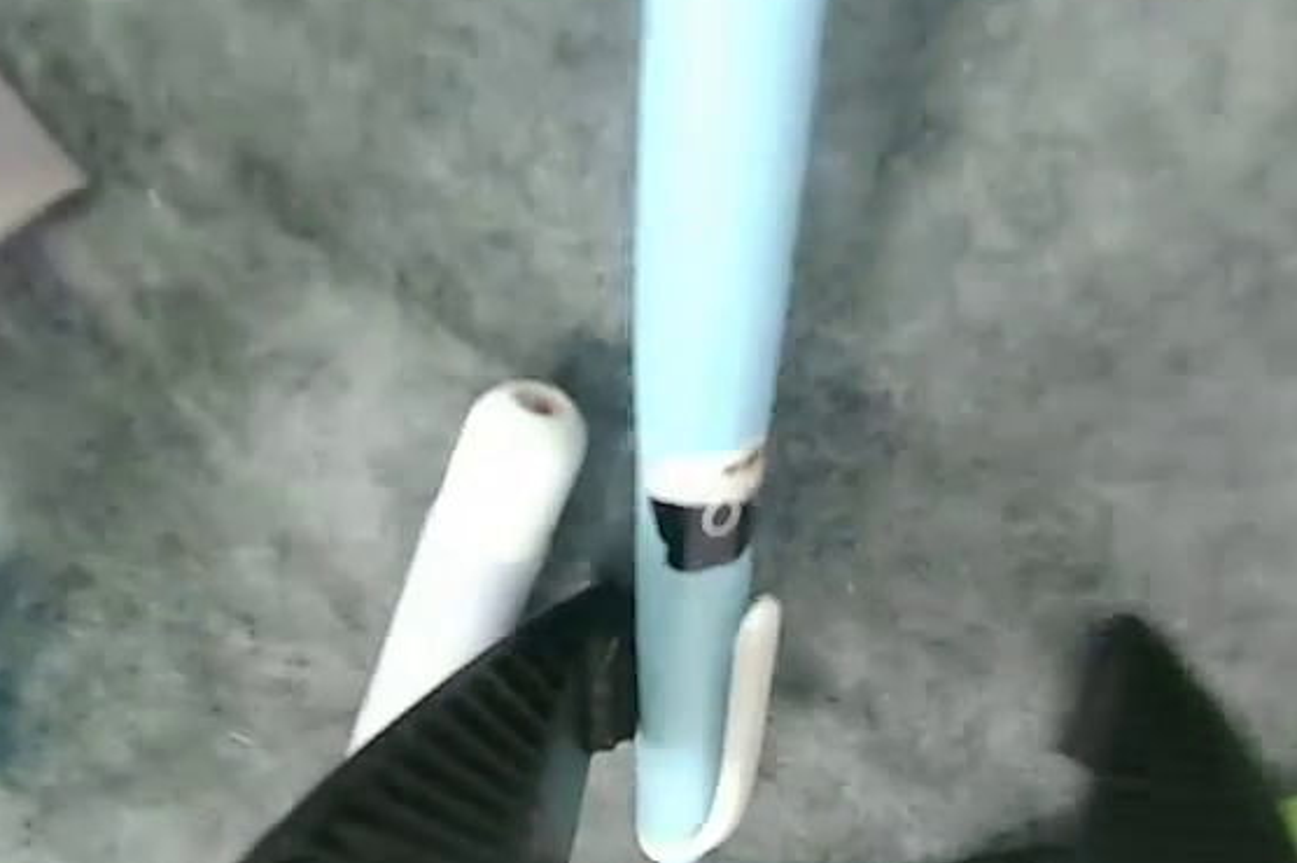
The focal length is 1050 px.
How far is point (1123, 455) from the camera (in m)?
0.103
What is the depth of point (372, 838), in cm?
8.8
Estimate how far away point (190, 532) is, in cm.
11.5
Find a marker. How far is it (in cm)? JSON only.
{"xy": [523, 439], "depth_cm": 9.7}
